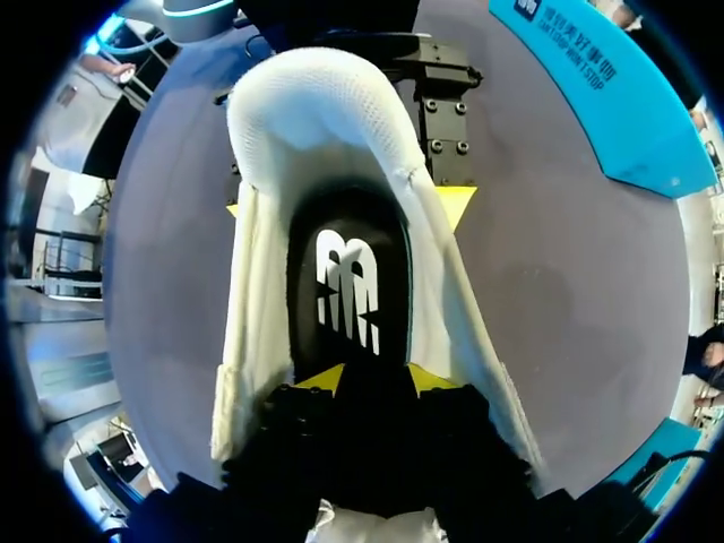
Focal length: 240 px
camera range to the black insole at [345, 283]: 11.1 centimetres
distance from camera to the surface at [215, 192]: 15.5 centimetres
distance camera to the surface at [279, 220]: 8.6 centimetres
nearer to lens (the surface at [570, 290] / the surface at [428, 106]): the surface at [428, 106]
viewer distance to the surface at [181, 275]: 15.2 centimetres
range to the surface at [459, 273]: 6.9 centimetres
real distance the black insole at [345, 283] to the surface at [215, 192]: 14.7 centimetres
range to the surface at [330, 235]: 11.1 centimetres
